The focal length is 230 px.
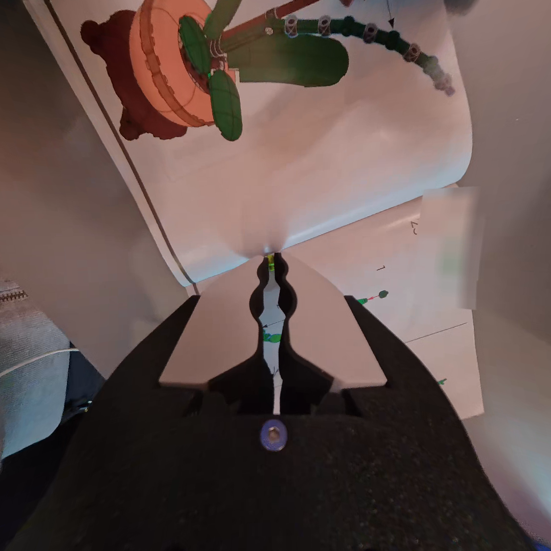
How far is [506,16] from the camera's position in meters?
0.111

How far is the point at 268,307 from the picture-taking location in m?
0.155

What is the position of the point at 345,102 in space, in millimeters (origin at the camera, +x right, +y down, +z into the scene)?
(36, -88, 117)

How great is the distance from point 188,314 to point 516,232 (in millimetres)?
199

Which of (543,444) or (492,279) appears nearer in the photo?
(492,279)

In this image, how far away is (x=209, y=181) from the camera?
130 millimetres

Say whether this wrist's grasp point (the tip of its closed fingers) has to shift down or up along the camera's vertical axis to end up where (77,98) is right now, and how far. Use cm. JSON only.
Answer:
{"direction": "up", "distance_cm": 7.8}

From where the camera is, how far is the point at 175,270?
0.145 meters

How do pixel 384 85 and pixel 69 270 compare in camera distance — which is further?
pixel 69 270

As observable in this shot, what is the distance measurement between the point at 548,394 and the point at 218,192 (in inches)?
11.87

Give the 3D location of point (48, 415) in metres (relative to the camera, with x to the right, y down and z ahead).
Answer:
(-0.232, 0.143, 0.237)

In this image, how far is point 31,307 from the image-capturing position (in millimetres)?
207

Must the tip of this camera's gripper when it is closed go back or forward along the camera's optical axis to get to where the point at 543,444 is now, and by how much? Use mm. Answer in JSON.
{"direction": "forward", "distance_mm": 67}

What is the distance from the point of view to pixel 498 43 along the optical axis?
11.4 cm

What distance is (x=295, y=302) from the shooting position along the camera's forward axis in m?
0.091

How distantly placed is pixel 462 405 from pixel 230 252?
0.226m

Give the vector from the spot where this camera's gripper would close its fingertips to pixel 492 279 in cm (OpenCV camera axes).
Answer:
(14.8, 1.3, 1.3)

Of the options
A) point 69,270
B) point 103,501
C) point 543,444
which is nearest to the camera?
point 103,501

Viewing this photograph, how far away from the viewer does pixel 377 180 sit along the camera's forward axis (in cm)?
12.8

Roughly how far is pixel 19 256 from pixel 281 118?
0.175m

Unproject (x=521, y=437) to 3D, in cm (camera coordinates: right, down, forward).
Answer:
(22.0, 14.5, 20.6)

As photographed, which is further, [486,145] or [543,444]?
[543,444]

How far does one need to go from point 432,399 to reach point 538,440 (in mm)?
272

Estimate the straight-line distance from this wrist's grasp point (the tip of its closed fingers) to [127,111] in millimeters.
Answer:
107

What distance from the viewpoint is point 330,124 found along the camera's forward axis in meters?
0.121

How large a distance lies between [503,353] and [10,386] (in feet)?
1.309

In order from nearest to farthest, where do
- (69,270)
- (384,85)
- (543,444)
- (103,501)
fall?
(103,501)
(384,85)
(69,270)
(543,444)
